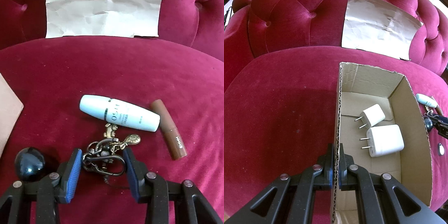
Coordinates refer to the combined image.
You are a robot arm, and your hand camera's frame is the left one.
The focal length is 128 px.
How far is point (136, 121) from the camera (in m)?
0.13
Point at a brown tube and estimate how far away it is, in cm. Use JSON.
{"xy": [169, 128], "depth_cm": 12.6}
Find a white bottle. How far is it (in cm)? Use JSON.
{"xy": [118, 112], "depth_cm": 12.9}
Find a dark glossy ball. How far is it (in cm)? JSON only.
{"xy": [29, 164], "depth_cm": 9.3}
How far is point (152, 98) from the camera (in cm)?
16.2
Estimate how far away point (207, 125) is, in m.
0.14
